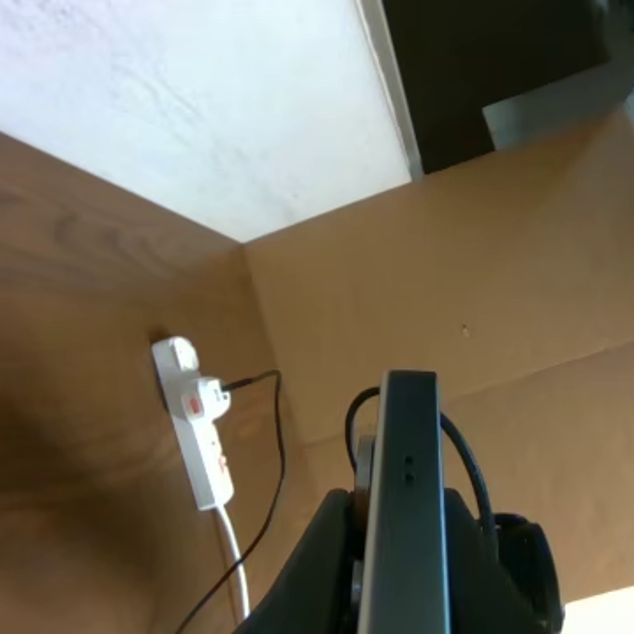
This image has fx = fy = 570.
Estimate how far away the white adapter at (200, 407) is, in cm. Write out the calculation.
Physical size ≈ 20.9 cm
Edge pixels: (179, 337), (228, 500)
Apparent size = √((228 − 179)² + (500 − 337)²) = 170 px
Distance from the camera = focal length × physical size / apparent size = 570 × 20.9 / 170 = 70.1 cm
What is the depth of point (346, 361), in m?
1.07
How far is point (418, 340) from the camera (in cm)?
105.6
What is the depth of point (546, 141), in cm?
104.2
